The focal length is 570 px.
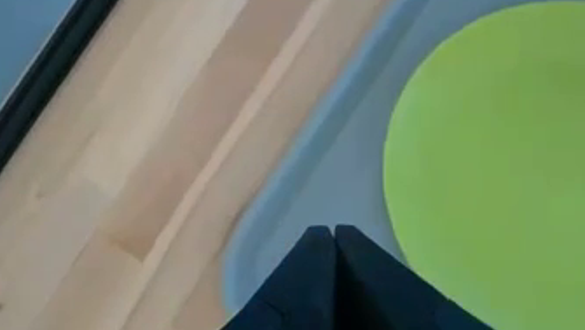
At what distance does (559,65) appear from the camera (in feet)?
1.35

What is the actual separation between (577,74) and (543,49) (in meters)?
0.03

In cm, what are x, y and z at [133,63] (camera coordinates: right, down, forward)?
(-13.1, -8.4, 45.9)

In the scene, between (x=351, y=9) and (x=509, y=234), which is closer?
(x=509, y=234)

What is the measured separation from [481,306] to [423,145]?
0.374 ft

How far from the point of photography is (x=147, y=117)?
1.472 ft

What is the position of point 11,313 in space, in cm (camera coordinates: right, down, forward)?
(-21.7, 11.4, 42.8)

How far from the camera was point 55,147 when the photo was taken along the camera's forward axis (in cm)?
45.2

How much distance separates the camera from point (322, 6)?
1.478 ft

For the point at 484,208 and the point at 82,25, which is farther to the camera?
the point at 82,25

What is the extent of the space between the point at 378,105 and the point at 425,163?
5.9 centimetres

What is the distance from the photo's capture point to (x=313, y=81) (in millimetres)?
439

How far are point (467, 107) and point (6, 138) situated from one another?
358 millimetres

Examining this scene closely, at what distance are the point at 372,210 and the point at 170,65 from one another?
0.653 ft

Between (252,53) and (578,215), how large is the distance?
26.5 cm

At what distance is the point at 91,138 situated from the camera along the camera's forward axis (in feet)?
1.48

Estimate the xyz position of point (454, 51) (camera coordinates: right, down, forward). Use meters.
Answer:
(0.117, -0.082, 0.411)

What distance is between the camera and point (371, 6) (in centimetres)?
44.6

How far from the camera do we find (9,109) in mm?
445

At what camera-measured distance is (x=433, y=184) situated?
0.40m
